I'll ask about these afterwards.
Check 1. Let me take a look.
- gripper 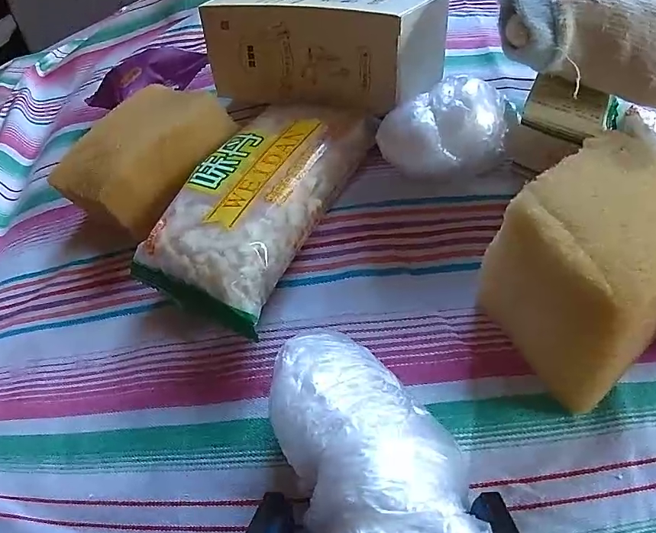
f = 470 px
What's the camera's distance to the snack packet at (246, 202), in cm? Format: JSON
{"answer_cm": 15.2}
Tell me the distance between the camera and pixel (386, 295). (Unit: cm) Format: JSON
{"answer_cm": 15.3}
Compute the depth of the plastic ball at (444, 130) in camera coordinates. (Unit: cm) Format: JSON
{"answer_cm": 14.2}
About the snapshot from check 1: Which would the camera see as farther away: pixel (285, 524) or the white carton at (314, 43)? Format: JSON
{"answer": "white carton at (314, 43)"}
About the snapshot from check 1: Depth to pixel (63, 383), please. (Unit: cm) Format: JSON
{"answer_cm": 16.0}
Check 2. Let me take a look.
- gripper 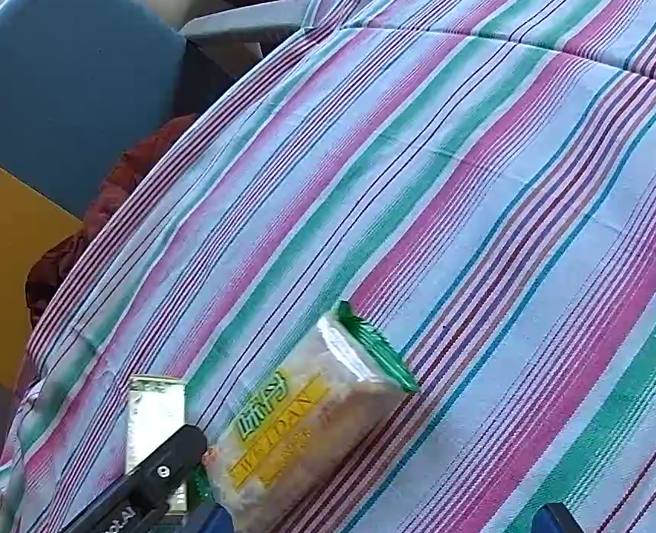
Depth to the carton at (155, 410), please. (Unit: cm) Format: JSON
{"answer_cm": 22.5}
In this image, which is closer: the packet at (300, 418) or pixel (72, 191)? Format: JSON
{"answer": "packet at (300, 418)"}
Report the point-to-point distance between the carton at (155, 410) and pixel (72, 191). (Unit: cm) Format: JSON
{"answer_cm": 70.3}
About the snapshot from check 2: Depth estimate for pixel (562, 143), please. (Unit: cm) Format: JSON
{"answer_cm": 19.3}
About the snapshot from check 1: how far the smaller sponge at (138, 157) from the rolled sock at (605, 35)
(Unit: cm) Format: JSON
{"answer_cm": 17.0}
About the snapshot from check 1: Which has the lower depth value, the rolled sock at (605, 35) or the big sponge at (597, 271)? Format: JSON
{"answer": "big sponge"}
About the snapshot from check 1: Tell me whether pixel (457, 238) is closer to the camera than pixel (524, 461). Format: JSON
{"answer": false}
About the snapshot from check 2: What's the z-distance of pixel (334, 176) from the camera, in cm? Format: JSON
{"answer_cm": 27.1}
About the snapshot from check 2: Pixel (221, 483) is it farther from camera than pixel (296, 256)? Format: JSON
{"answer": false}
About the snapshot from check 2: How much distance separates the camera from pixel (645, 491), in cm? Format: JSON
{"answer_cm": 10.5}
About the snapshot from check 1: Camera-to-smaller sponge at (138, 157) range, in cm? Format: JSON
{"answer_cm": 16.7}
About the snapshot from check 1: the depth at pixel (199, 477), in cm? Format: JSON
{"answer_cm": 13.0}
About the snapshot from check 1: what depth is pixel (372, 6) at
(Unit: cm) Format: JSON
{"answer_cm": 15.9}
